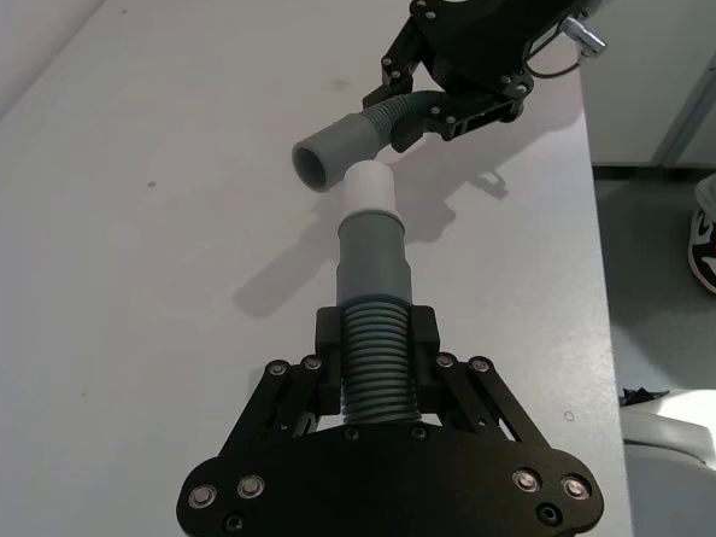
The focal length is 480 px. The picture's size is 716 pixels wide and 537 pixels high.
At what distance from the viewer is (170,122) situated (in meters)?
0.37

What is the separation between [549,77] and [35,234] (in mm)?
455

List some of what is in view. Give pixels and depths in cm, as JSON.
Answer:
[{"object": "corrugated pipe", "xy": [377, 354], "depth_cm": 15.3}]

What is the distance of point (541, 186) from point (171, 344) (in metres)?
0.28

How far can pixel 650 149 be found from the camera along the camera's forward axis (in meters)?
1.55

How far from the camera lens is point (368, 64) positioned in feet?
1.53

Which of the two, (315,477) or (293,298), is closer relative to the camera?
(315,477)

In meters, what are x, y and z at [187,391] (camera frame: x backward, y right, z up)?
(-0.236, -0.085, -0.061)

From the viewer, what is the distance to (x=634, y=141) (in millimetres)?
1531

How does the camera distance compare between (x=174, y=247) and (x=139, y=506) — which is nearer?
(x=139, y=506)

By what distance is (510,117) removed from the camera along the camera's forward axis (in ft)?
0.87

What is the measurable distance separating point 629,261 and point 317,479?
1655mm

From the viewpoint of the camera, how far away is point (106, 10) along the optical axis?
486 millimetres

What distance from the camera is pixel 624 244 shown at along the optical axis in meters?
1.55

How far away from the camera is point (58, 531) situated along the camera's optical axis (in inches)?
7.62

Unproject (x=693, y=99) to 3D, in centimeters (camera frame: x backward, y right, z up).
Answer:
(-136.0, 97.2, 48.9)

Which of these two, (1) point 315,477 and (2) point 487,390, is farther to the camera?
(2) point 487,390

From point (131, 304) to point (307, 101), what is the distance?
0.779 ft
